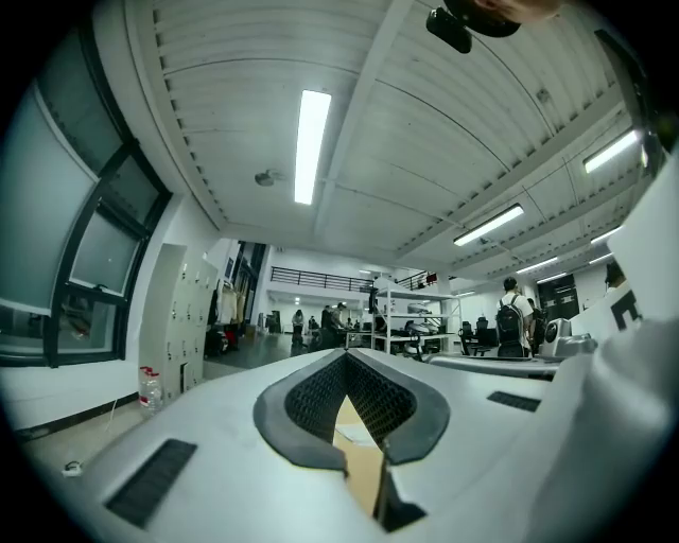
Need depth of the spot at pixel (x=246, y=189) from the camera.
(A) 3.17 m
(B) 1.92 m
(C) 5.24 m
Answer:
(B) 1.92 m
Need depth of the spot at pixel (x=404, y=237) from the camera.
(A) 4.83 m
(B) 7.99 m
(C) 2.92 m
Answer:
(C) 2.92 m
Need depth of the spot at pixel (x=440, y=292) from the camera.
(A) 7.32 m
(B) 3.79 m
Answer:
(B) 3.79 m
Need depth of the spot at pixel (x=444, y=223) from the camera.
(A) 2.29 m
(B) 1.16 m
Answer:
(A) 2.29 m
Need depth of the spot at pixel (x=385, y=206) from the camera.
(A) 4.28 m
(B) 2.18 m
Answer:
(B) 2.18 m
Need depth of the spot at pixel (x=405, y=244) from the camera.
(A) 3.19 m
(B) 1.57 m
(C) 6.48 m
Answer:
(A) 3.19 m
